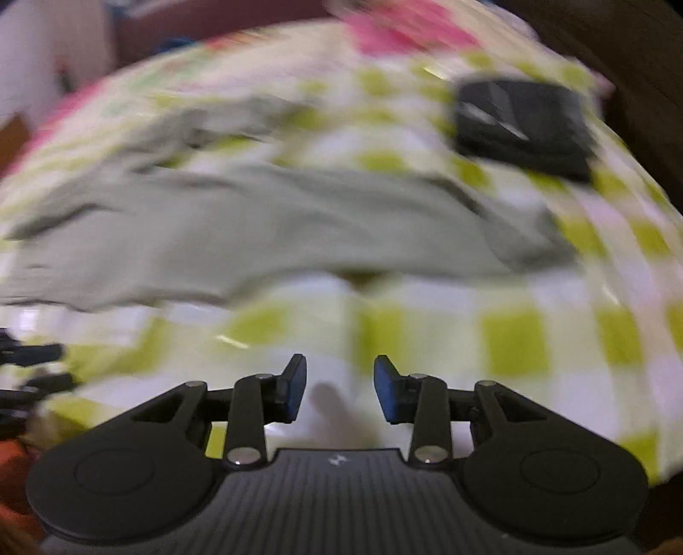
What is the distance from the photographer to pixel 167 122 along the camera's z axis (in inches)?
16.85

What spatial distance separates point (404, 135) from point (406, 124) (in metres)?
0.036

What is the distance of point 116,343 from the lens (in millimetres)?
241

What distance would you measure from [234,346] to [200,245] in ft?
0.383

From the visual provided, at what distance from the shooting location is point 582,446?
1.87 inches

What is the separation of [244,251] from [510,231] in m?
0.244

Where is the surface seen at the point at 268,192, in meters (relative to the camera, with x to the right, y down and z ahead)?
(-0.073, -0.100, 0.316)

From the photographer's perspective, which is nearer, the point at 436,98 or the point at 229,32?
the point at 436,98

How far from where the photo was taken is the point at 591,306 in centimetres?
20.9

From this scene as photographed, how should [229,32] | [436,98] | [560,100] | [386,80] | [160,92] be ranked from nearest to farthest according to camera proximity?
[560,100] → [436,98] → [386,80] → [160,92] → [229,32]

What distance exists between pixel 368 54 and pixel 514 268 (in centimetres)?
62.9

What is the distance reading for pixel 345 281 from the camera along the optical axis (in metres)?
0.254

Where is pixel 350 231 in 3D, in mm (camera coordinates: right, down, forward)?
(10, -52, 284)

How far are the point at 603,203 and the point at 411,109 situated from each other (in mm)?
307

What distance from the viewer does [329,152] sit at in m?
0.375

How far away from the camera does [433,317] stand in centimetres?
22.6

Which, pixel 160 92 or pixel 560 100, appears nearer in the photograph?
pixel 560 100

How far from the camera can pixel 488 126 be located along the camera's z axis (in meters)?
0.344

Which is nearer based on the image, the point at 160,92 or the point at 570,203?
the point at 570,203

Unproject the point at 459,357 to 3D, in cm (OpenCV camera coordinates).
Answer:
(8.3, 4.8, 20.5)

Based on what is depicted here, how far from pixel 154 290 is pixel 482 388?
0.934 feet

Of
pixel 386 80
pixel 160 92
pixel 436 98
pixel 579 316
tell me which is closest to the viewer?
pixel 579 316

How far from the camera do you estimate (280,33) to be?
81.3 centimetres
